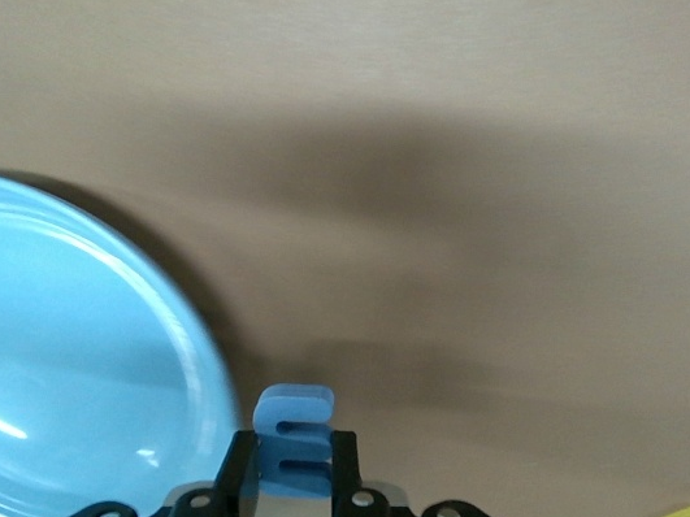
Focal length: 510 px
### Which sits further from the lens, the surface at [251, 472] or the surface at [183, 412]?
The surface at [183, 412].

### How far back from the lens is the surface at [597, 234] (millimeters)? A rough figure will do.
186 millimetres.

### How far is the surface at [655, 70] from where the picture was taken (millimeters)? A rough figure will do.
167 millimetres.

